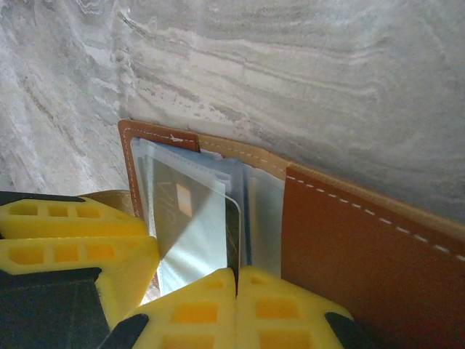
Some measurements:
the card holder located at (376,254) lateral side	Right
